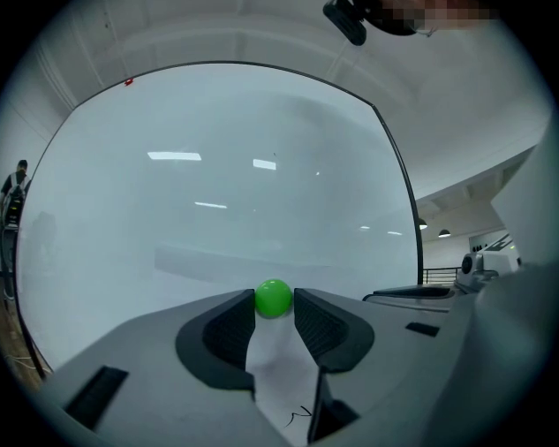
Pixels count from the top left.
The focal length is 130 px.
> In terms of distance to the camera, which is greater: the green magnet at <273, 296> or the spot at <329, 174>?
spot at <329, 174>
> Let me know the depth of the spot at <286, 208>. [inches] Just the number.
4.8
> Tell me which of the spot at <299, 120> and the spot at <165, 293> sits nearer to the lens.
spot at <165, 293>
> Looking at this photo, what's the depth of the spot at <288, 114>, in inches? Just the number.
6.2
> depth of the spot at <307, 269>
[inches] Just the number.
4.4
> Depth to the spot at <290, 147>, please. [inches] Just the number.
5.5
> Roughly how far is the spot at <307, 269> from the green magnet at <273, 296> in the actual scene, in inches? Just the number.
1.5
